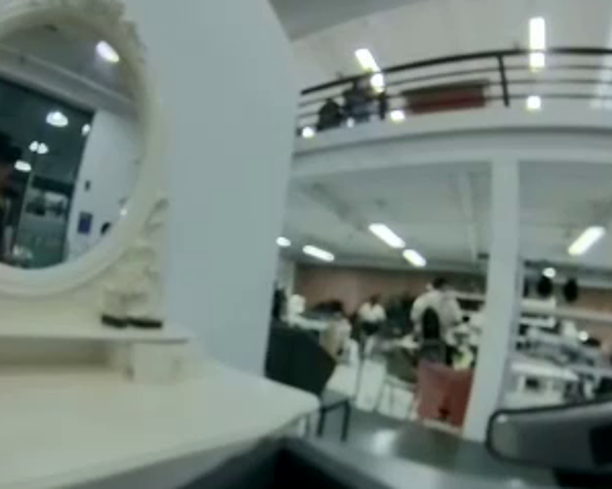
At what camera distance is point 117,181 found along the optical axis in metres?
0.679

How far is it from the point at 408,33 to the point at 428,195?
2462mm

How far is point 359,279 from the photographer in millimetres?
4887

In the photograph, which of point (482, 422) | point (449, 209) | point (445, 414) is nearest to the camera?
point (482, 422)

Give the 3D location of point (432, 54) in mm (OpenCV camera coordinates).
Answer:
(1773, -2668, 3935)

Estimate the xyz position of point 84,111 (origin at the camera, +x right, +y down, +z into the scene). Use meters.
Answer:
(-0.500, -0.325, 0.599)

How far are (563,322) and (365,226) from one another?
2776mm

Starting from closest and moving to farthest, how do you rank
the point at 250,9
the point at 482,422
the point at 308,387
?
the point at 250,9 < the point at 308,387 < the point at 482,422

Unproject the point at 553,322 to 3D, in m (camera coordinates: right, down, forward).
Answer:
(2.305, 0.645, 2.420)

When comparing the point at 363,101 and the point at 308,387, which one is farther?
the point at 363,101

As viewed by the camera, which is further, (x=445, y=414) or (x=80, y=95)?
(x=445, y=414)

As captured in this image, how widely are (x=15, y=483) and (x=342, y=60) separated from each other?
5.523 metres

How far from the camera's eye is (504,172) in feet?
8.014

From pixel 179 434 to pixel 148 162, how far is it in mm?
618

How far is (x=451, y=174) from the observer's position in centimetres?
299.2

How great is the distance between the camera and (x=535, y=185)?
8.894 feet

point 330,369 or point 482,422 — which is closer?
point 330,369

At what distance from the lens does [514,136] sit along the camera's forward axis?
243.8 cm

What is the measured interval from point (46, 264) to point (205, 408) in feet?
1.488

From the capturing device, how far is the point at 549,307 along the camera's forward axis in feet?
7.813

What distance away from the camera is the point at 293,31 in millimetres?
4130

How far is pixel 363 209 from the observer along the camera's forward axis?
4.350 metres

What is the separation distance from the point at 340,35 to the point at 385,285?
3965 mm
